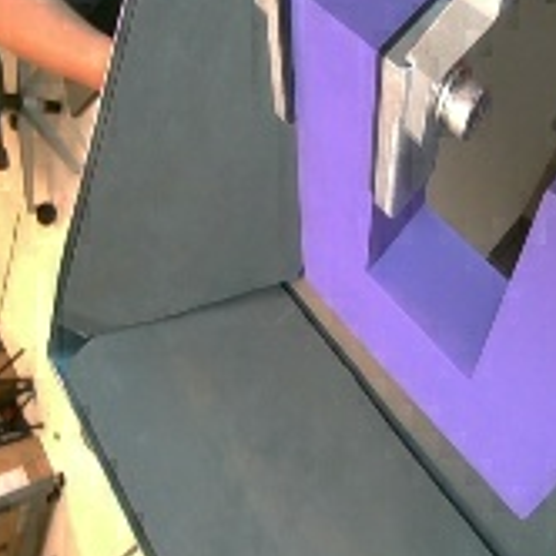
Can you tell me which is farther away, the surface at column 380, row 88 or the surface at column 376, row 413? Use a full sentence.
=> Of the surface at column 380, row 88 and the surface at column 376, row 413, the more distant from the viewpoint is the surface at column 376, row 413.
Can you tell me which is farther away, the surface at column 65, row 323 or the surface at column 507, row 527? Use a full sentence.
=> Of the surface at column 65, row 323 and the surface at column 507, row 527, the more distant from the viewpoint is the surface at column 65, row 323.
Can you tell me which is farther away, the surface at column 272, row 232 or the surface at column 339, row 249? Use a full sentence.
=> Of the surface at column 272, row 232 and the surface at column 339, row 249, the more distant from the viewpoint is the surface at column 272, row 232.
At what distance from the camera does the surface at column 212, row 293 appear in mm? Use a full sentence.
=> The camera sees the surface at column 212, row 293 at a depth of 516 mm.
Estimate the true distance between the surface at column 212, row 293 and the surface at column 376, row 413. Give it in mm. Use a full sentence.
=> The surface at column 212, row 293 and the surface at column 376, row 413 are 179 mm apart.
